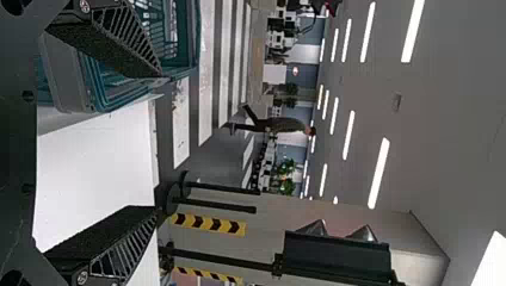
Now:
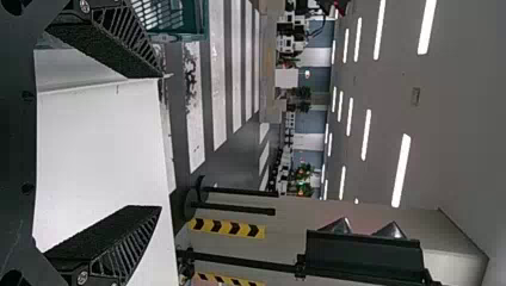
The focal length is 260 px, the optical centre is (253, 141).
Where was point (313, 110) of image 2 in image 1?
[299, 106]
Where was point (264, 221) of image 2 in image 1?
[245, 218]
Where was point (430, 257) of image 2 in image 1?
[397, 258]
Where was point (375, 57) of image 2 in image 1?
[361, 60]
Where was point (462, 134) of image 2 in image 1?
[436, 143]
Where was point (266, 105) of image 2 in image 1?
[253, 100]
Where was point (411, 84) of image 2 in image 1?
[393, 89]
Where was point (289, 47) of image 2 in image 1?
[279, 42]
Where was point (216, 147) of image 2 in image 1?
[201, 142]
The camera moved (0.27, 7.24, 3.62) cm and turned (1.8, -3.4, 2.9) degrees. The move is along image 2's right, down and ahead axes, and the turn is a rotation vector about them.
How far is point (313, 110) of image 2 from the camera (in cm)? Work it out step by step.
Match in image 1: (299, 106)
Lens distortion: small
Without the rotation = (299, 106) rotated by (-1.8, 3.4, -2.9) degrees = (313, 111)
Disparity in y = 111 - 110 = 1 px, too small to triangulate
Depth by eye: about 1385.7 cm
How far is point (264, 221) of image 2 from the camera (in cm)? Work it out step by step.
Match in image 1: (245, 218)
Lens distortion: small
Without the rotation = (245, 218) rotated by (-1.8, 3.4, -2.9) degrees = (265, 227)
Disparity in y = 227 - 221 = 6 px, too small to triangulate
Depth by eye: about 275.0 cm
